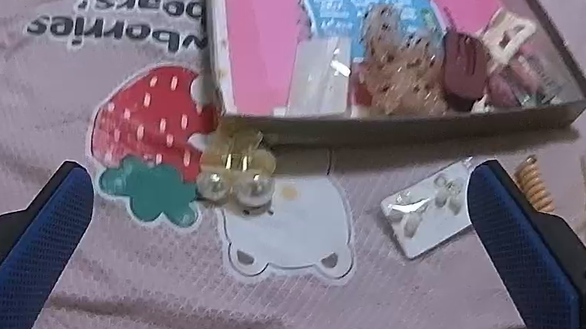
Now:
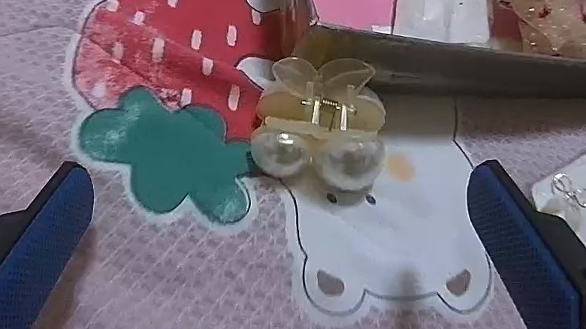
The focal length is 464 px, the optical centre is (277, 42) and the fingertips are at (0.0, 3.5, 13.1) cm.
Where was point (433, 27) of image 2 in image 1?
[310, 105]
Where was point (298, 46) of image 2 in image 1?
[219, 125]
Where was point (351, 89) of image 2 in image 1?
[251, 147]
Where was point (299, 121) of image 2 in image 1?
[220, 167]
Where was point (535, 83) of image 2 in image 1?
[390, 134]
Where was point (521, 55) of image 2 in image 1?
[369, 119]
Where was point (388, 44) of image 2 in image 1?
[270, 121]
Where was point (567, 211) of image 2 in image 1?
[408, 217]
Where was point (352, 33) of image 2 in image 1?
[247, 117]
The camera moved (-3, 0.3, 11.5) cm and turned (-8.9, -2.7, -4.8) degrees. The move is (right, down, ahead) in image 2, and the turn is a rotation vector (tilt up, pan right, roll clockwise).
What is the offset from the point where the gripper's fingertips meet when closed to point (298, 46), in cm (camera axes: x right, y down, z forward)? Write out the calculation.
Match in image 1: (219, 125)
Lens distortion: small
Without the rotation = (219, 125) rotated by (8.9, 2.7, 4.8) degrees = (238, 48)
Parallax in x = 238 - 298 = -60 px
Pixels from centre = 238 - 277 = -39 px
Depth = (focal length * move right - pixels from centre * move ahead) / parallax = (464 * (-3) - (-39) * 11.5) / (-60) = (-1392 - (-448.5)) / (-60) = -943.5 / (-60) = 15.7 cm
Right of the camera = (x - centre x) * depth / focal length = (298 - 277) * 15.7 / 464 = 0.7 cm
Down from the camera = (y - centre y) * depth / focal length = (46 - 42) * 15.7 / 464 = 0.1 cm
From the fingertips = (right, down, depth) - fingertips = (0.7, 0.1, 15.7) - (0.0, 3.5, 13.1) = (0.7, -3.4, 2.6) cm
Between the fingers? no
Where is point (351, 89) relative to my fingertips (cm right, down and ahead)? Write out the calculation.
Match in image 1: (251, 147)
Lens distortion: small
Without the rotation = (251, 147) rotated by (8.9, 2.7, 4.8) degrees = (268, 72)
Parallax in x = 268 - 351 = -83 px
Pixels from centre = 268 - 277 = -9 px
Depth = (focal length * move right - pixels from centre * move ahead) / parallax = (464 * (-3) - (-9) * 11.5) / (-83) = (-1392 - (-103.5)) / (-83) = -1288.5 / (-83) = 15.5 cm
Right of the camera = (x - centre x) * depth / focal length = (351 - 277) * 15.5 / 464 = 2.5 cm
Down from the camera = (y - centre y) * depth / focal length = (89 - 42) * 15.5 / 464 = 1.6 cm
From the fingertips = (right, down, depth) - fingertips = (2.5, 1.6, 15.5) - (0.0, 3.5, 13.1) = (2.5, -1.9, 2.4) cm
Between the fingers? no
